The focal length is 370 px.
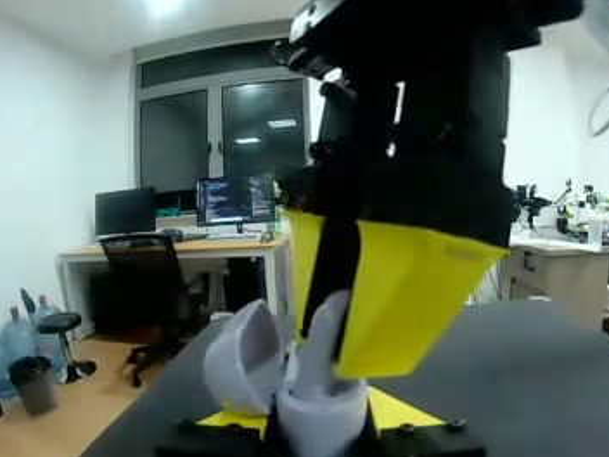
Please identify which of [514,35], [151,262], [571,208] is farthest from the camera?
[571,208]

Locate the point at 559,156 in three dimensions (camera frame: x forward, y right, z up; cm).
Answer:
(238.3, 204.8, 62.2)

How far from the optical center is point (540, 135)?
2404 millimetres

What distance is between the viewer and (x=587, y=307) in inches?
48.39

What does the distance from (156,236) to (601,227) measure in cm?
217.6

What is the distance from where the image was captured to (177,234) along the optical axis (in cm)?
240.9

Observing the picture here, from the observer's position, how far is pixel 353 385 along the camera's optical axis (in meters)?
0.09

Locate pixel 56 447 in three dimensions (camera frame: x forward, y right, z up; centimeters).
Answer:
(112.7, -113.6, -94.9)

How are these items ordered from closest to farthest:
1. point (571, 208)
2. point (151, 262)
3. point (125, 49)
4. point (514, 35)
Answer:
point (514, 35) → point (151, 262) → point (571, 208) → point (125, 49)

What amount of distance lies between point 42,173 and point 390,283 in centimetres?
284.1

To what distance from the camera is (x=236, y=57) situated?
9.744 feet

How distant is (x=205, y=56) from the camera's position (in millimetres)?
3002

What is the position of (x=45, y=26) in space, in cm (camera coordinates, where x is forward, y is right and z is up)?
(195.4, -199.7, 159.1)

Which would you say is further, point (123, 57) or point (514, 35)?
point (123, 57)

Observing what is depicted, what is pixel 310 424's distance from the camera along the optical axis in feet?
0.27

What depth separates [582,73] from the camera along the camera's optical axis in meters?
2.27

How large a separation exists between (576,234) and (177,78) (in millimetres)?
3353

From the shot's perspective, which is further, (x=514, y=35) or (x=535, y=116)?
(x=535, y=116)

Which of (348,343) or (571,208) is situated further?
(571,208)

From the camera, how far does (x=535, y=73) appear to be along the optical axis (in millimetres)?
2365

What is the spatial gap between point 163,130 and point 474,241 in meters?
3.45

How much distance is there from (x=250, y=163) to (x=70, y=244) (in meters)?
1.63

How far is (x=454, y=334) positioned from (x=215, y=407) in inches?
14.83
